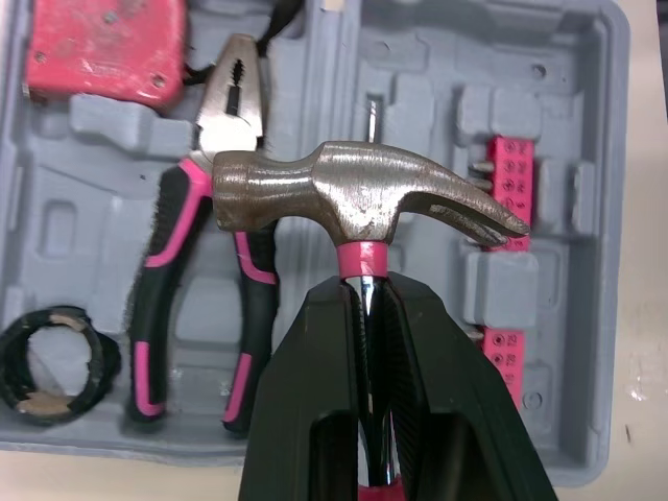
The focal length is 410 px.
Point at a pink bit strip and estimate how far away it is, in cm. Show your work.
Pixel: (200, 188)
Opposite edges: (166, 263), (199, 168)
Size in pixels = √((199 − 166)² + (263 − 168)²) = 101 px
Physical size ≈ 3.8 cm
Distance from the camera = focal length × physical size ÷ size in pixels = 410 × 3.8 ÷ 101 = 15.4 cm
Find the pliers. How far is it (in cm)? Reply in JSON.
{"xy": [231, 124], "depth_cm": 16.1}
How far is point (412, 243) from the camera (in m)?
0.165
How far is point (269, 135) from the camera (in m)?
0.163
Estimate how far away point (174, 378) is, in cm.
16.3
